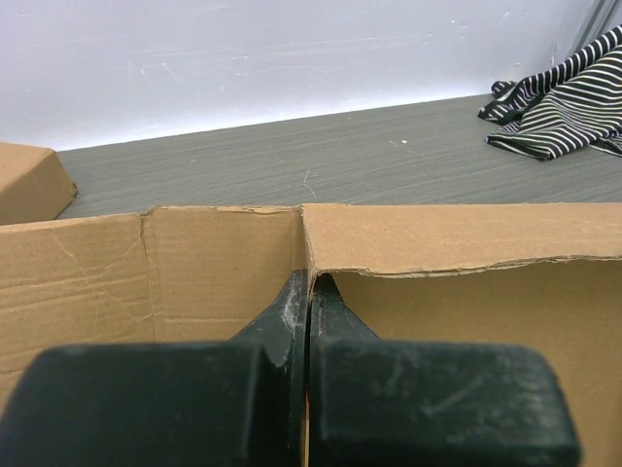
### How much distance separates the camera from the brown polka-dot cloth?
I don't see the brown polka-dot cloth anywhere in the frame.

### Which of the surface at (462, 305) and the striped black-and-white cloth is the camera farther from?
The striped black-and-white cloth.

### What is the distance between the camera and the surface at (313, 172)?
18.3 inches, roughly.

